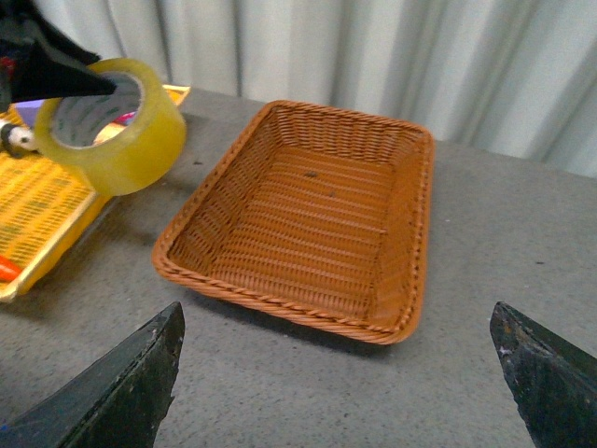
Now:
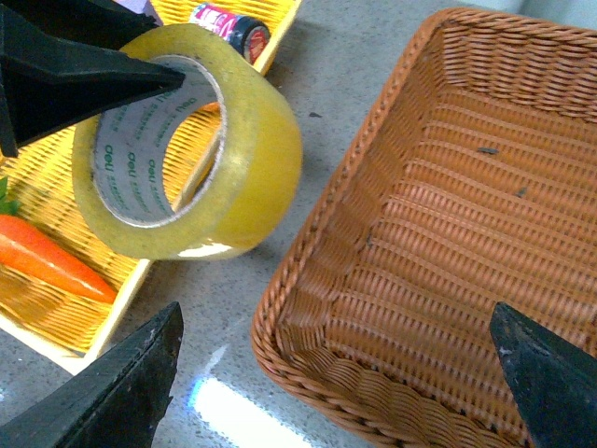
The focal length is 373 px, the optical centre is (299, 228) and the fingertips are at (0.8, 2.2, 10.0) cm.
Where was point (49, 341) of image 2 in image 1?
out of view
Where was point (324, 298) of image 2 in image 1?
[205, 254]
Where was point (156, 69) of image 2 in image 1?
[101, 79]
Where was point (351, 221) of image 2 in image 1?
[223, 206]
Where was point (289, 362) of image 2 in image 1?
[180, 267]
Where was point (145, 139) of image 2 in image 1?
[82, 127]
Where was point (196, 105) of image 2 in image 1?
[118, 113]
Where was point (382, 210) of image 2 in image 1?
[246, 208]
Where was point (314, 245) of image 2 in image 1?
[197, 210]
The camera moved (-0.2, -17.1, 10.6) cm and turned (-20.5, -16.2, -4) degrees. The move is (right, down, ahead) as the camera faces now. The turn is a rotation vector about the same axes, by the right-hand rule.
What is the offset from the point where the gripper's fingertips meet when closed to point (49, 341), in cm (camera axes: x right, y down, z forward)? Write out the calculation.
In image 1: out of view, so can't triangulate
Depth ≈ 25.9 cm
Right of the camera ≈ -17.5 cm
Down from the camera ≈ 7.9 cm
From the fingertips = (right, down, depth) - fingertips = (-17.5, 7.9, 25.9) - (0.8, 2.2, 10.0) = (-18.3, 5.7, 15.9) cm
Would the fingertips close on that exact spot? no
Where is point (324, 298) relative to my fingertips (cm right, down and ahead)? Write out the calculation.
In image 1: (205, 254)
Lens distortion: small
Without the rotation = (205, 254) rotated by (20.5, 16.2, 4) degrees = (315, 115)
Shift in y = 115 - 298 = -183 px
Pixels from centre = 115 - 228 = -113 px
Depth = (focal length · move down - pixels from centre · move ahead) / shift = (373 · (-17.1) - (-113) · 10.6) / (-183) = (-6378.3 - (-1197.8)) / (-183) = -5180.5 / (-183) = 28.3 cm
Right of the camera = (x - centre x) · depth / focal length = (324 - 299) · 28.3 / 373 = 1.9 cm
Down from the camera = (y - centre y) · depth / focal length = (298 - 228) · 28.3 / 373 = 5.3 cm
From the fingertips = (right, down, depth) - fingertips = (1.9, 5.3, 28.3) - (0.8, 2.2, 10.0) = (1.1, 3.1, 18.3) cm
Would the fingertips close on that exact spot? no
